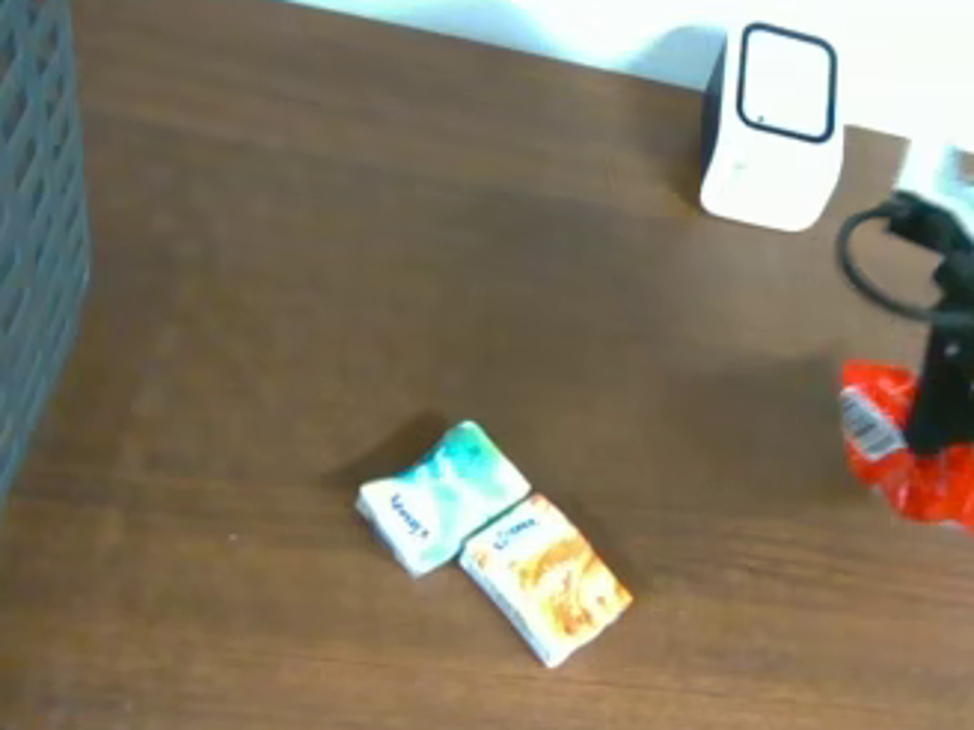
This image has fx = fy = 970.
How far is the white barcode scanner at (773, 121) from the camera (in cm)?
66.3
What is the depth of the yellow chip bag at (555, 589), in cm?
48.8
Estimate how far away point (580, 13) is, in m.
0.708
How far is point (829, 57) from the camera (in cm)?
67.6
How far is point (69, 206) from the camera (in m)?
0.429
